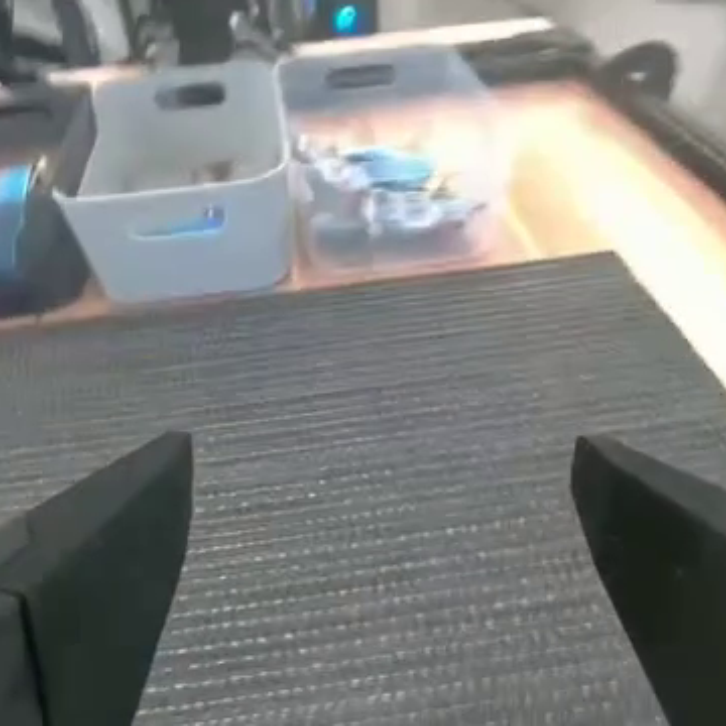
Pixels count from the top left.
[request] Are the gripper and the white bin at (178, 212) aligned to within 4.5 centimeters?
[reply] No
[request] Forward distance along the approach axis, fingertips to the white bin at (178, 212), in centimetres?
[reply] 27.9 centimeters
